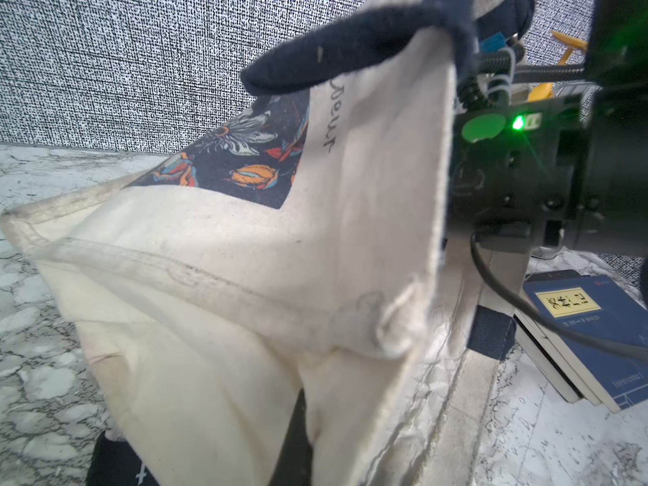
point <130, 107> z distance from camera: 40.3 centimeters.
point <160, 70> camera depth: 39.0 centimeters.
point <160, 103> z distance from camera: 41.4 centimeters.
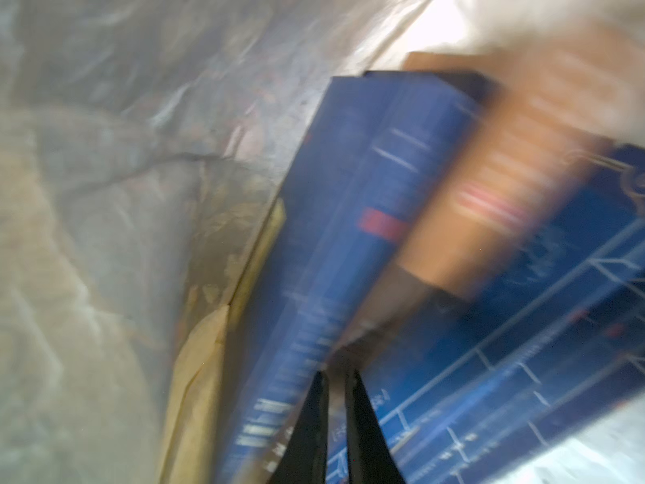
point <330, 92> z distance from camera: 13.1 centimeters.
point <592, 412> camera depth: 8.4 centimeters.
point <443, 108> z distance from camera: 6.8 centimeters.
